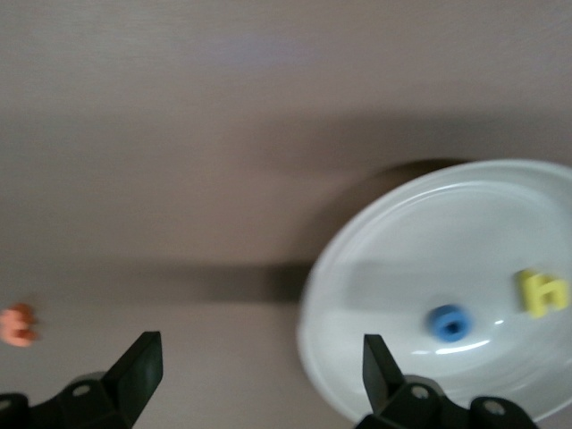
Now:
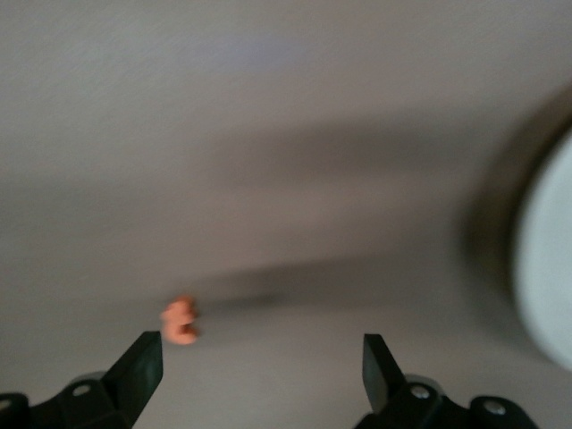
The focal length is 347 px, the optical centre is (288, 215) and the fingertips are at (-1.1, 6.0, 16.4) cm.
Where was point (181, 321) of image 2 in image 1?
[15, 326]
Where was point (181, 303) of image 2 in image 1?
[14, 311]
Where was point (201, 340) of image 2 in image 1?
[39, 344]
